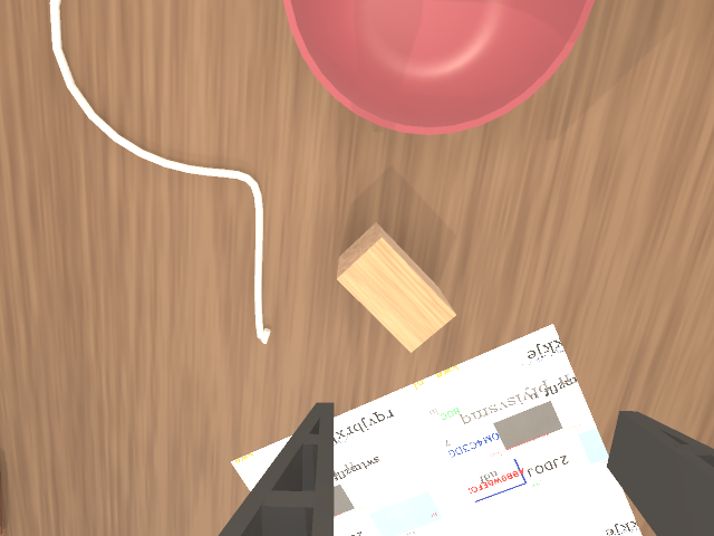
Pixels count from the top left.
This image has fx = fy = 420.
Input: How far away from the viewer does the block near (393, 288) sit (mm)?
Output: 189 mm
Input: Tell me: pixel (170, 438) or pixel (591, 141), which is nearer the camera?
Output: pixel (591, 141)
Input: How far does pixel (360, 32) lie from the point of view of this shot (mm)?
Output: 196 mm
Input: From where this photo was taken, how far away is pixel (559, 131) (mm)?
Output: 214 mm
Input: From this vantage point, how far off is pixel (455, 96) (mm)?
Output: 195 mm
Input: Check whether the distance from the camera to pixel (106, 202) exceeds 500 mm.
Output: nope
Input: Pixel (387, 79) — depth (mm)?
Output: 198 mm
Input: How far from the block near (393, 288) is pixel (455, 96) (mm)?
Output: 92 mm
